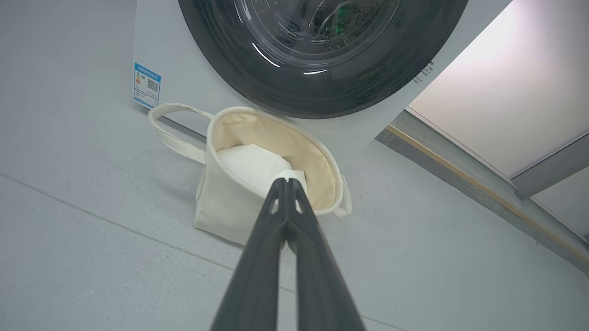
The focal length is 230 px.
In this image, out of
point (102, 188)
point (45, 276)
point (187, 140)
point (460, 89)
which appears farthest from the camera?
point (460, 89)

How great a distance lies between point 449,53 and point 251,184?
0.48 meters

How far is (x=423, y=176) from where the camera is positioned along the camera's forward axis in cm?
127.7

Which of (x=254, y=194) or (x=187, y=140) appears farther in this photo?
(x=187, y=140)

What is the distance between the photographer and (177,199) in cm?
53.7

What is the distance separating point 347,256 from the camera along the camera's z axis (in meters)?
0.67

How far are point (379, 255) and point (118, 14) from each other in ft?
4.60

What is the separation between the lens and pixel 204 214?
0.47 m

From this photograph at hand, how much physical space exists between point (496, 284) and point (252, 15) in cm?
139.4

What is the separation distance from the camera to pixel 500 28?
1.10 m

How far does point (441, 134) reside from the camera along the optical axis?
150.3 centimetres

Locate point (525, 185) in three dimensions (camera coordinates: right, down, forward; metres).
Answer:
(1.662, 0.180, 1.548)

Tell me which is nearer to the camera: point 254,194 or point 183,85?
point 254,194

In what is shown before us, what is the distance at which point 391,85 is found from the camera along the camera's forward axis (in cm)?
44.2

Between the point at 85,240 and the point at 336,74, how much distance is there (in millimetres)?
574

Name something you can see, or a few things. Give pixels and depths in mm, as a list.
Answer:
- basket (221, 207): 437 mm

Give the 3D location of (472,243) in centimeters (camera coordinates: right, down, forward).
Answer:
(87.3, 41.0, 107.5)

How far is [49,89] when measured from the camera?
1.842 feet
